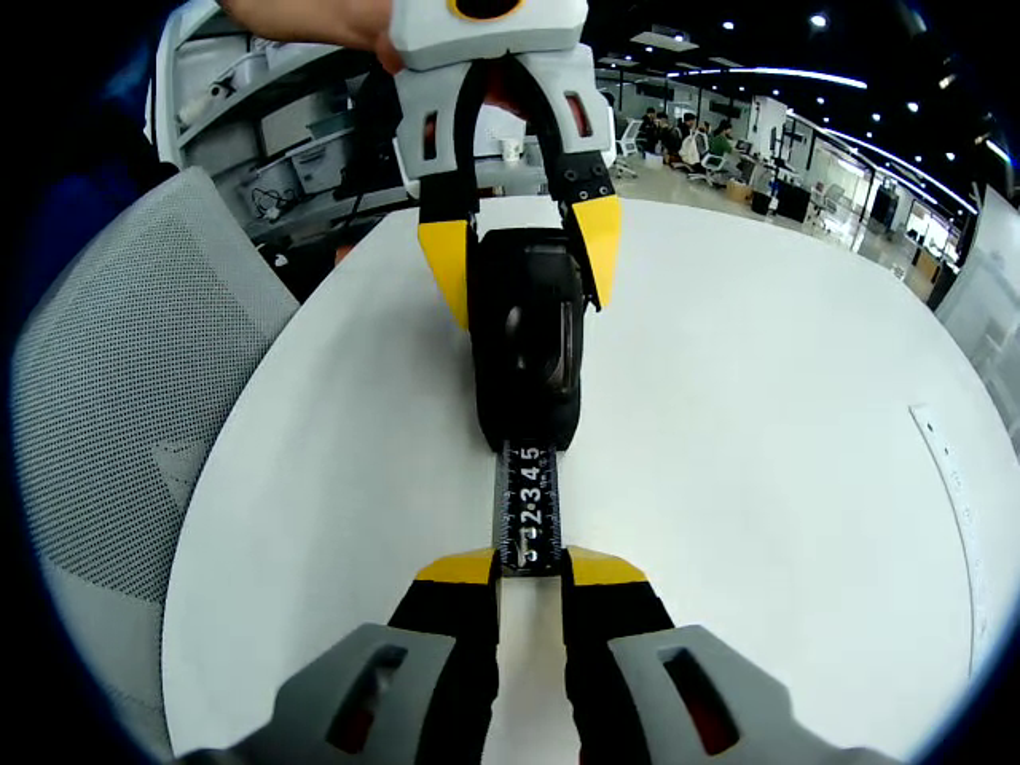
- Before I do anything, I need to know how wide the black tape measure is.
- 24 mm
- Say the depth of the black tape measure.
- 131 mm
